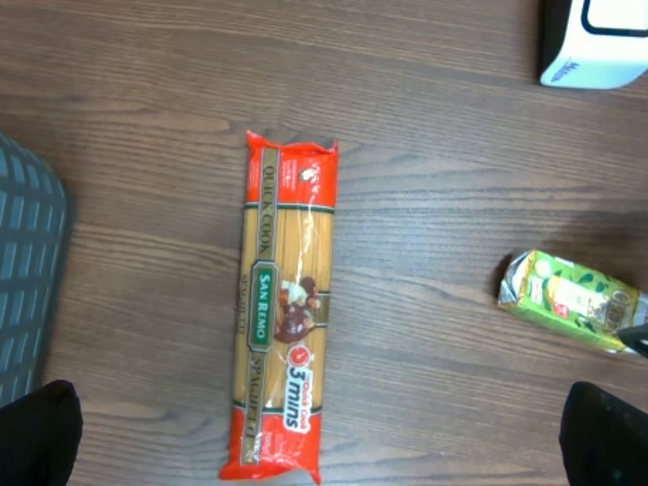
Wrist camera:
**Say the depth of point (189, 312).**
I'd say 435 millimetres.

**Say the depth of point (472, 476).**
I'd say 438 millimetres.

**Say the depth of point (607, 277).**
I'd say 419 millimetres.

**Say the depth of point (281, 271).**
I'd say 405 millimetres.

**Say the depth of point (356, 365).**
I'd say 439 millimetres.

